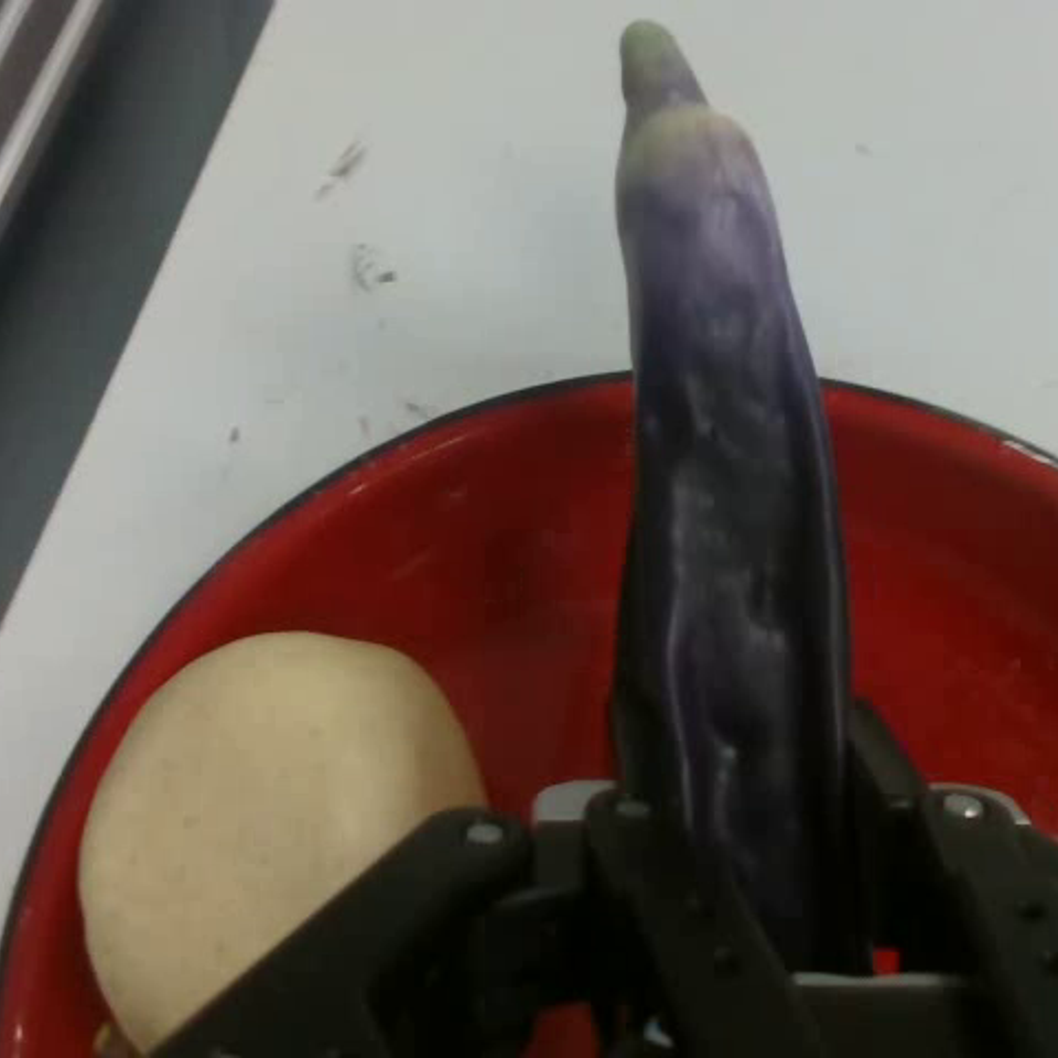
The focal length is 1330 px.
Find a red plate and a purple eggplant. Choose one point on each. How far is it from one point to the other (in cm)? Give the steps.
Red plate: pixel (1050, 598), depth ≈ 25.2 cm
Purple eggplant: pixel (730, 598), depth ≈ 16.2 cm
Difference in the image plane ≈ 7.4 cm
Depth difference = 25.2 - 16.2 = 9.0 cm
Straight-line distance = √(difference in the image plane² + depth difference²) = √(7.4² + 9.0²) = 11.7 cm
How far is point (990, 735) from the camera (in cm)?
25.8
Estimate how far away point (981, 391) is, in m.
0.297
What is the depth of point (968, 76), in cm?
33.4
